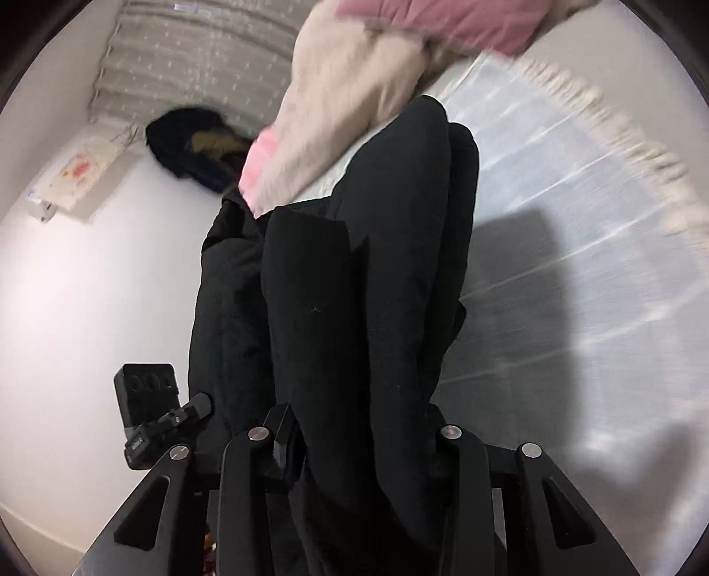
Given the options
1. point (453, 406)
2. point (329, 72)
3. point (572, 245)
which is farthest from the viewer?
point (329, 72)

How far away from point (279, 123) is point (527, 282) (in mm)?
1052

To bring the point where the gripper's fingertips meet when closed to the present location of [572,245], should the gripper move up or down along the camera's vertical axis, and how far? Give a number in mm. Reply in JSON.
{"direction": "up", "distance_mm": 90}

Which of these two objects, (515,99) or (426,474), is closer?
(426,474)

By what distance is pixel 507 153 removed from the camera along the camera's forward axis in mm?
250

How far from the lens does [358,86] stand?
47.6cm

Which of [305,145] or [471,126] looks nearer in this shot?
[471,126]

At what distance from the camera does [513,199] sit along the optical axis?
23.6 centimetres

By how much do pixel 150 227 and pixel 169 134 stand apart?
0.83 m

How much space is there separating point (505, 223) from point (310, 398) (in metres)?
0.25

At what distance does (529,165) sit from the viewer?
22.4 cm

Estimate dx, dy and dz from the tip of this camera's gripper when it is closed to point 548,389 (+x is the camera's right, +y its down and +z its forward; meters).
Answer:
(0.150, 0.027, 0.040)

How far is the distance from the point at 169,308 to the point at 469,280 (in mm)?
1818

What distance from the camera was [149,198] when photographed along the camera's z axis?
1564 millimetres

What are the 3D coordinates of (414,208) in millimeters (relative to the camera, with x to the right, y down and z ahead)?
(23, -39, 100)

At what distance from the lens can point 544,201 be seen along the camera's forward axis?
0.673ft

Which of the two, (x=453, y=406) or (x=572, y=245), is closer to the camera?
(x=572, y=245)

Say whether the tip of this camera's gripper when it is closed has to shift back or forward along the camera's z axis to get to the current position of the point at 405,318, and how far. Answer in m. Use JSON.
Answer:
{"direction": "back", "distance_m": 0.037}

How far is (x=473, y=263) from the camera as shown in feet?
0.87

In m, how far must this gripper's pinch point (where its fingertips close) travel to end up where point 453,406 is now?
0.16

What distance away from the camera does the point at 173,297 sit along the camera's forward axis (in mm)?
1537

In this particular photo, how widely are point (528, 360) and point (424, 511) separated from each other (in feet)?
0.58

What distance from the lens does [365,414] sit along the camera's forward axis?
88 millimetres

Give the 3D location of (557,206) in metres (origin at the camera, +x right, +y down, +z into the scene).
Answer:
(0.190, -0.096, 0.193)

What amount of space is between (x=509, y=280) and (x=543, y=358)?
7.9 centimetres

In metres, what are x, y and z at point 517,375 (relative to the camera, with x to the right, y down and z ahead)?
(0.135, 0.056, 0.195)

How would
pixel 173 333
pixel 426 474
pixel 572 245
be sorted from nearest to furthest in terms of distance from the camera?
pixel 426 474
pixel 572 245
pixel 173 333
